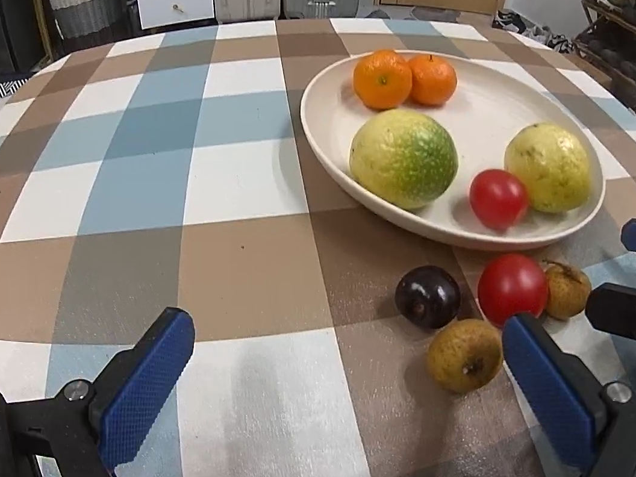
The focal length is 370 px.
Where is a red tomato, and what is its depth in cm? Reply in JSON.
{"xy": [513, 285], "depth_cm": 16.5}
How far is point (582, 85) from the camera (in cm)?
43.2
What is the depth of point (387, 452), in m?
0.134
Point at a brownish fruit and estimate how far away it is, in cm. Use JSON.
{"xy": [466, 350], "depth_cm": 14.1}
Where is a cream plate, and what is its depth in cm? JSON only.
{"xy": [493, 105], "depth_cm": 33.4}
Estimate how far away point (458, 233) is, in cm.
18.2
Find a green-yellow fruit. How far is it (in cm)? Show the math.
Location: (403, 154)
Opposite edges: (359, 129), (450, 184)
Apparent size = sqrt((450 - 359)**2 + (184 - 129)**2) = 106 px
Actual size ~ 6.0 cm
Depth = focal length * actual size / apparent size = 370 * 6.0 / 106 = 20.9 cm
